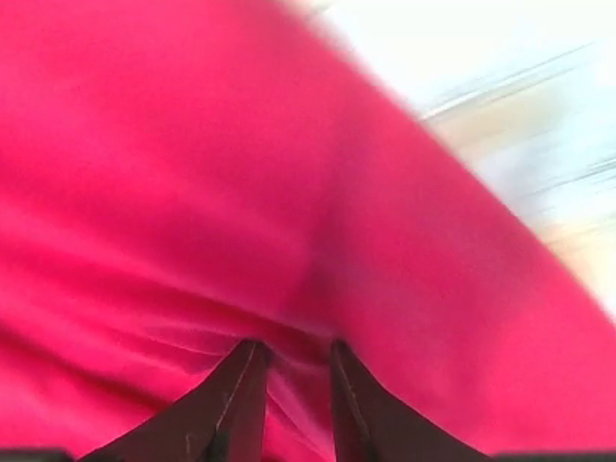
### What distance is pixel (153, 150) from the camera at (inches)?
It's 4.6 inches away.

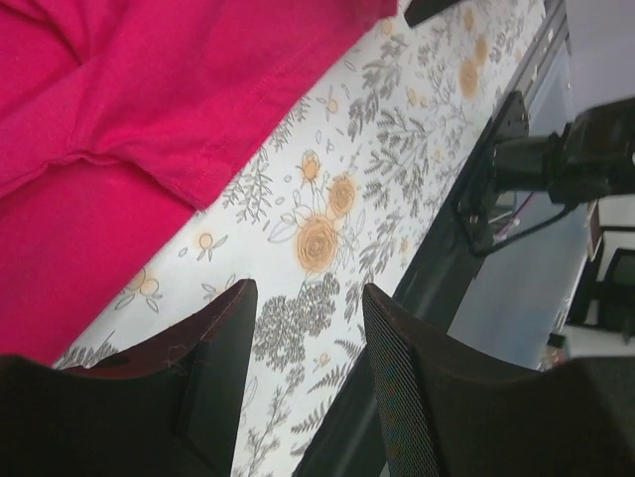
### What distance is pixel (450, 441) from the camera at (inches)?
It's 2.3 inches away.

